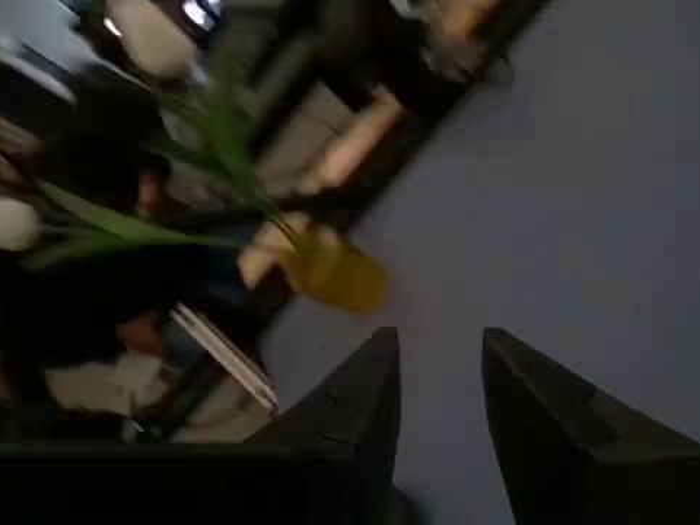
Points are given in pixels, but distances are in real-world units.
**Please give distance of the point at column 110, row 213 from the point at column 479, row 454. A rough figure will do. Tell me briefly.**
About 33 cm.

**Please give distance of the point at column 444, row 223 from the point at column 686, row 339. A rough figure will do. Tell me briefly.**
About 24 cm.

**Please give distance of the point at column 320, row 269 from the point at column 486, row 503. A rough figure will do. Tell me briefly.**
About 24 cm.

**Check: the point at column 486, row 503 nearer than 21 cm to camera? Answer yes or no.**
No.

**From the camera's point of view, how much farther is the point at column 188, row 369 than the point at column 320, row 269? A rough figure will do. Tell me briefly.**
Estimated 23 cm.

**camera to the point at column 479, row 454 distance pls
A rough figure will do. Tell me briefly.**
33 cm from the camera.

**Could you figure out which of the point at column 686, row 339 and the point at column 110, row 213 is farther away? Answer in a sentence.**
The point at column 110, row 213 is the more distant one.

